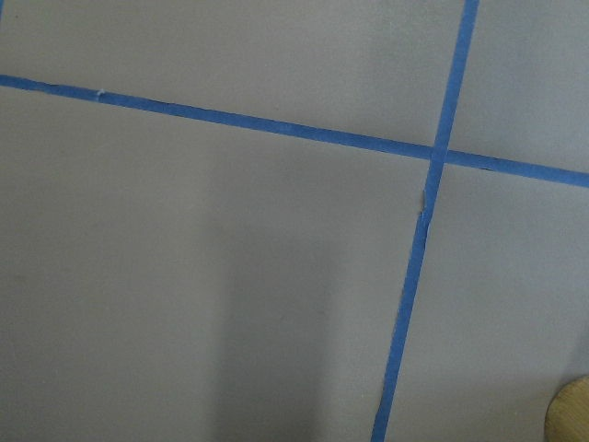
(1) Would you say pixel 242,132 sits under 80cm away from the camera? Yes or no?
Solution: yes
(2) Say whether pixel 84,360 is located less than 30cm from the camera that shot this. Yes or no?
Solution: no
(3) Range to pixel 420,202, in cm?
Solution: around 32.7cm
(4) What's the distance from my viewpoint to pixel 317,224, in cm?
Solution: around 33.8cm
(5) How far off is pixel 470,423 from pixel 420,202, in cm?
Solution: around 17.2cm
